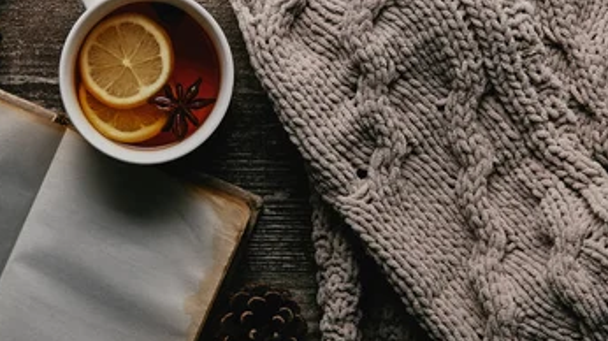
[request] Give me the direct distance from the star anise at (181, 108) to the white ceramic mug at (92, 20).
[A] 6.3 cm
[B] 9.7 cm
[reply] [A]
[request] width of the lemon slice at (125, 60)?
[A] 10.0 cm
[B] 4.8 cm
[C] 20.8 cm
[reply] [B]
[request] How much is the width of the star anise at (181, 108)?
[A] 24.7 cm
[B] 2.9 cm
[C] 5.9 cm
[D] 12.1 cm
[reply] [B]
